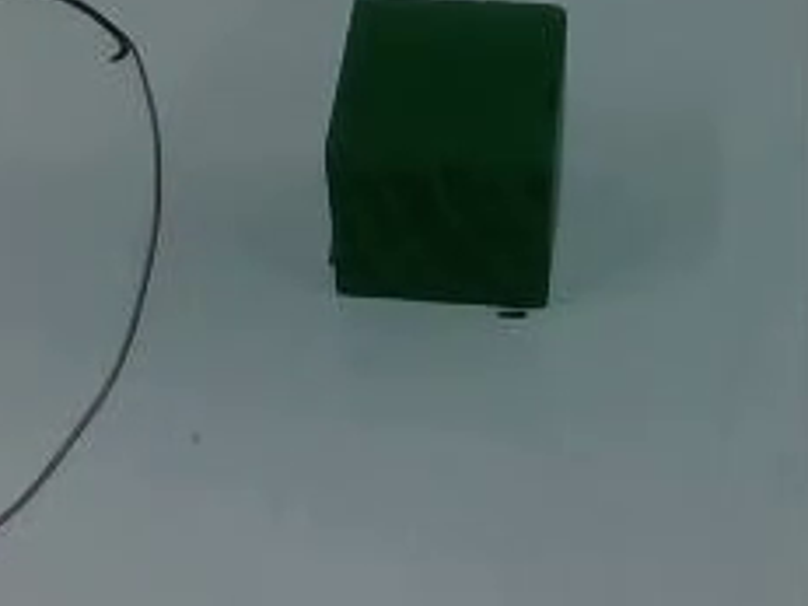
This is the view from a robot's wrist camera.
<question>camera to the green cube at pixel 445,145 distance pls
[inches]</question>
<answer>approx. 17.7 inches</answer>
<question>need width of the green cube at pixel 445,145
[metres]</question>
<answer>approx. 0.050 metres</answer>
